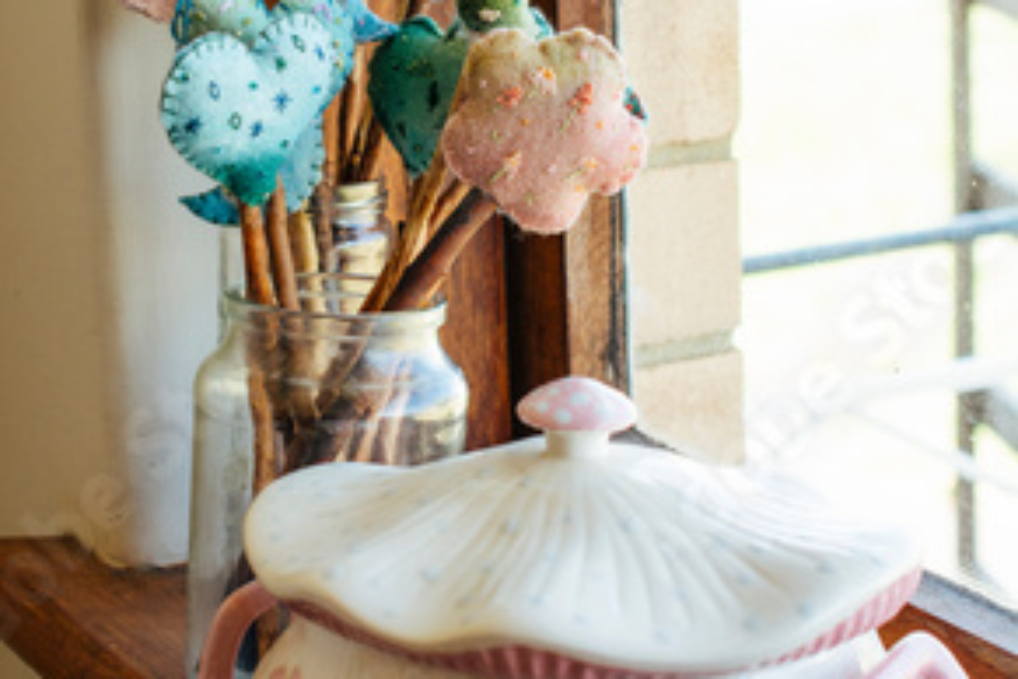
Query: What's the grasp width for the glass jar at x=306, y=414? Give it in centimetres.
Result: Something like 9.8 cm.
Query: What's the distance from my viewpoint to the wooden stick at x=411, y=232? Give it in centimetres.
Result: Roughly 130.0 cm.
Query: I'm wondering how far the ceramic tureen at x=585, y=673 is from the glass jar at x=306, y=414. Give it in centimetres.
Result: The distance is about 26.2 cm.
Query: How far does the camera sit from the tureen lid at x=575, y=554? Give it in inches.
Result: Close to 44.1 in.
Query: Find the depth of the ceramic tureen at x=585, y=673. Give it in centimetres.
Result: Estimated at 109.3 cm.
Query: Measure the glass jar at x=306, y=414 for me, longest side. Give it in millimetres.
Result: 180 mm or so.
